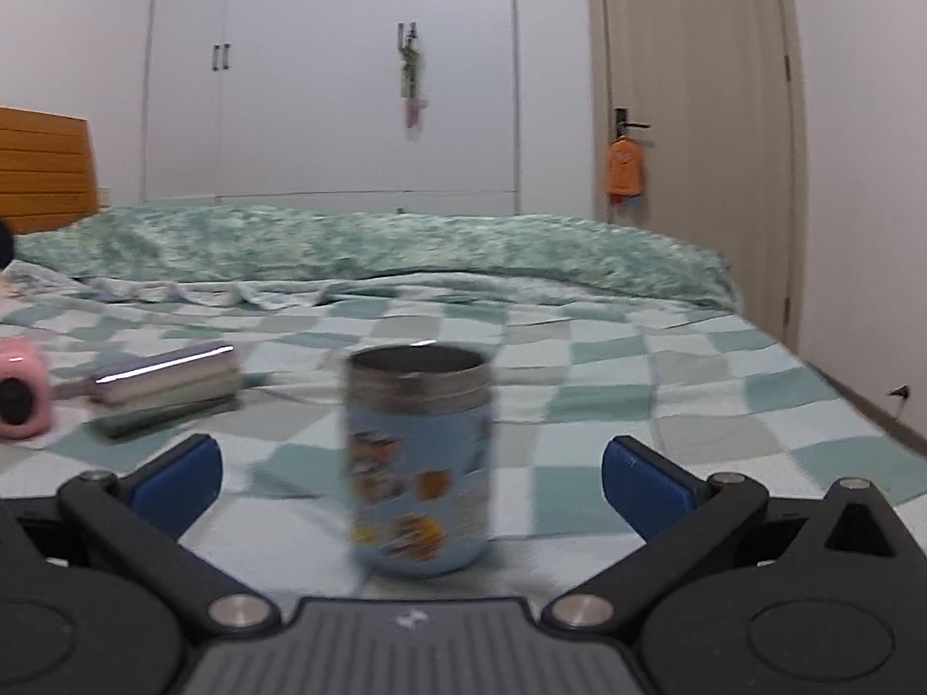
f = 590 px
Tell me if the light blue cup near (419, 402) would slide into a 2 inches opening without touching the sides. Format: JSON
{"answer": false}
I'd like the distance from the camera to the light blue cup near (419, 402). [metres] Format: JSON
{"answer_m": 0.269}
